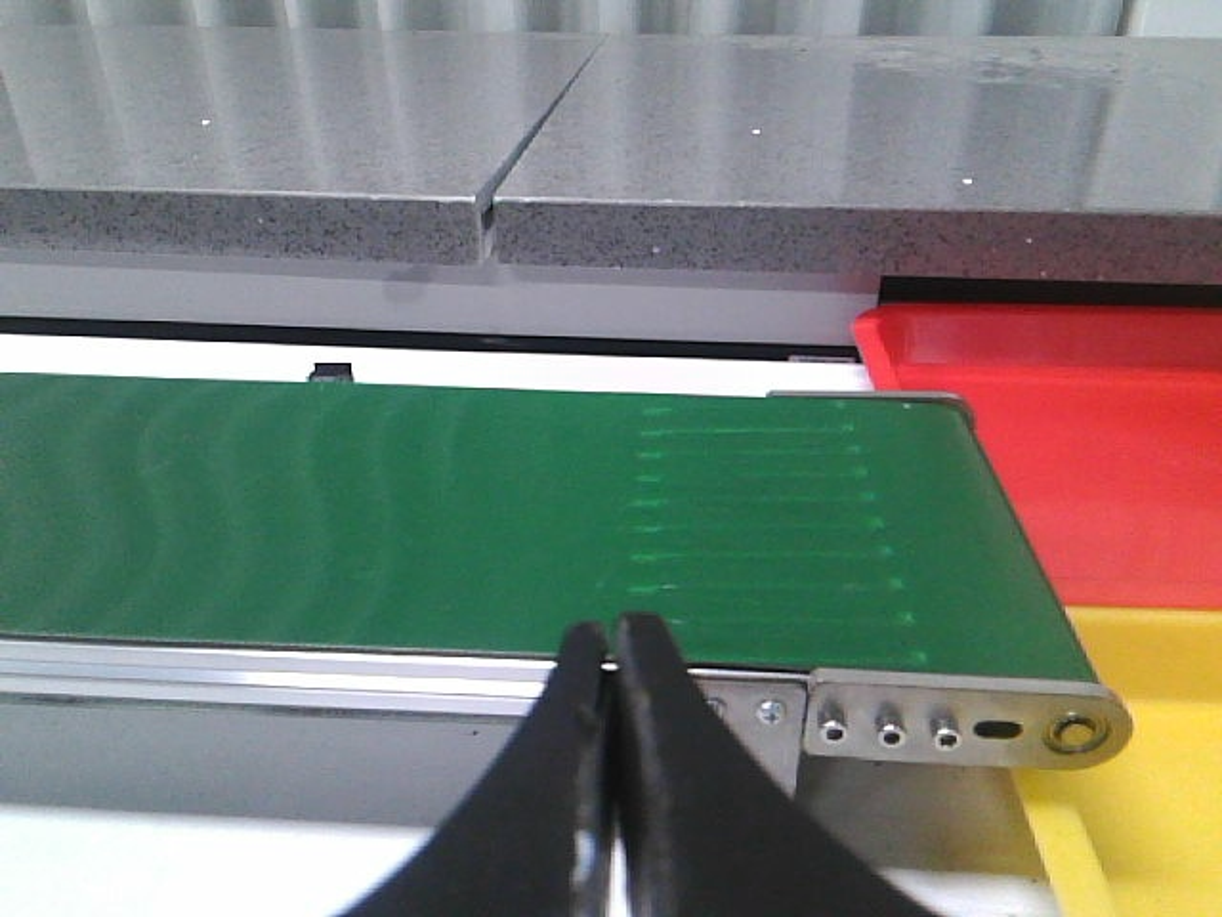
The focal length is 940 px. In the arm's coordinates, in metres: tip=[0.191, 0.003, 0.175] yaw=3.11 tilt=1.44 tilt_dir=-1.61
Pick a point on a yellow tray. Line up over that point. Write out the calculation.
Yellow tray: at (1127, 830)
Spot straight below the gripper: below the image
Gap right in the image ~ 0.155 m
Gap up in the image ~ 0.107 m
Image right, in the arm's axes = (cos(yaw), sin(yaw)) = (cos(3.11), sin(3.11)) = (-1.000, 0.032)
Image up, in the arm's axes = (-sin(yaw), cos(yaw)) = (-0.032, -1.000)
Move = gap right * image right + gap up * image up = 0.155 * (-1.000, 0.032) + 0.107 * (-0.032, -1.000) = (-0.158, -0.102) m
Goal = tip + move = (0.191, 0.003) + (-0.158, -0.102) = (0.033, -0.099) m
Length of the move = sqrt((-0.158)**2 + (-0.102)**2) = 0.188 m
Lined up already (within 0.02 m)? 0.188 >= 0.02, so no
